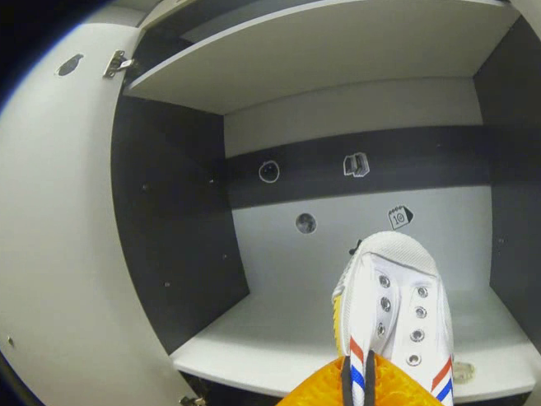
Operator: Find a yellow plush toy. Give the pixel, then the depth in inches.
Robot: Not in view.
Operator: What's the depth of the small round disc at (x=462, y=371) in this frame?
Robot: Approx. 6.0 inches.
